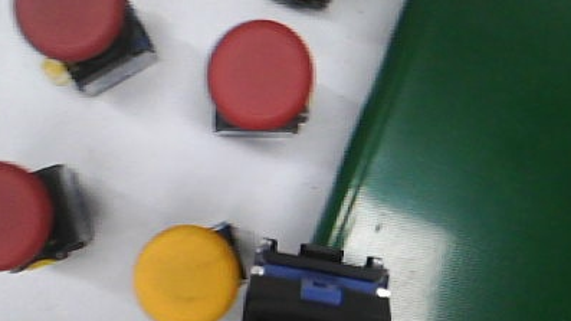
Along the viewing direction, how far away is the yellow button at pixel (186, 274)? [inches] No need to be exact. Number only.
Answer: 10
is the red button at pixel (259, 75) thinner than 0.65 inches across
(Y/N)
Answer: N
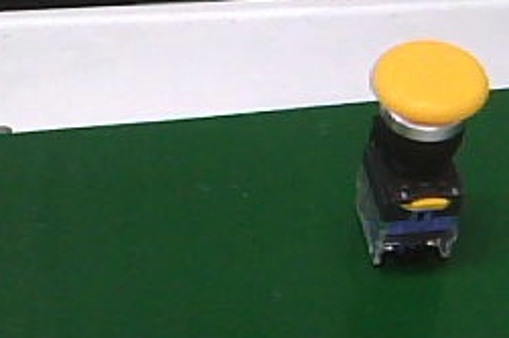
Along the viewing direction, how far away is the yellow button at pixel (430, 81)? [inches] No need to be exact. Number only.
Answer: 12
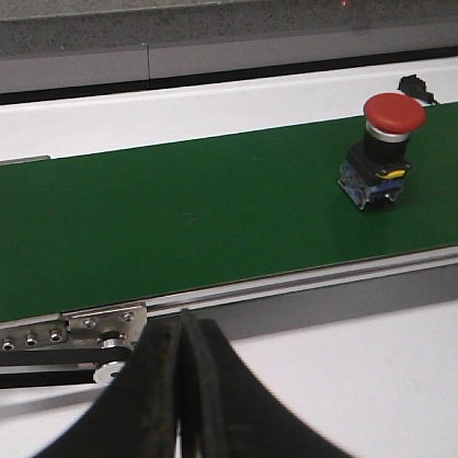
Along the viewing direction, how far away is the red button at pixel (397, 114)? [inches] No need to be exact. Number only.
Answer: 13
